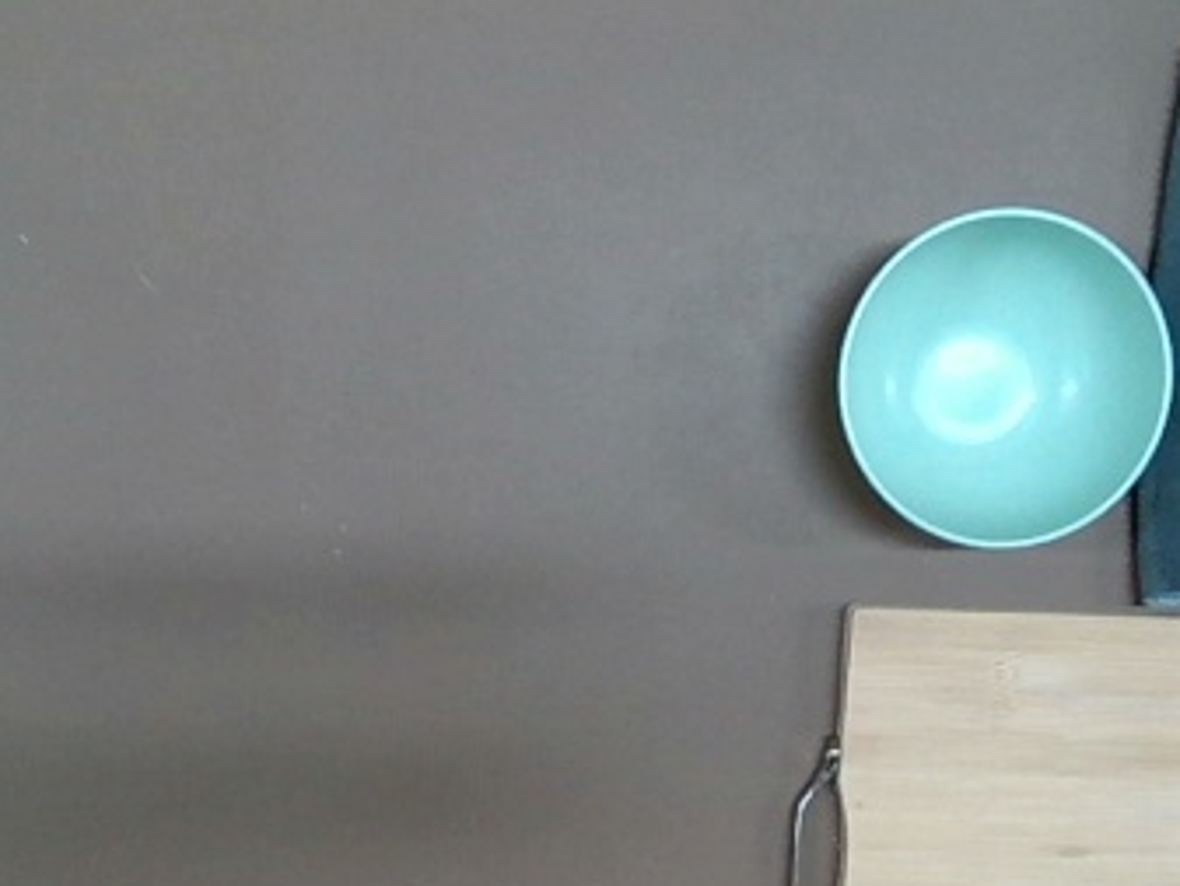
> What would you say the width of the mint green bowl is?
A. 74 mm
B. 134 mm
B. 134 mm
> Depth of the mint green bowl from the viewer?
A. 576 mm
B. 2204 mm
C. 1127 mm
D. 295 mm
A. 576 mm
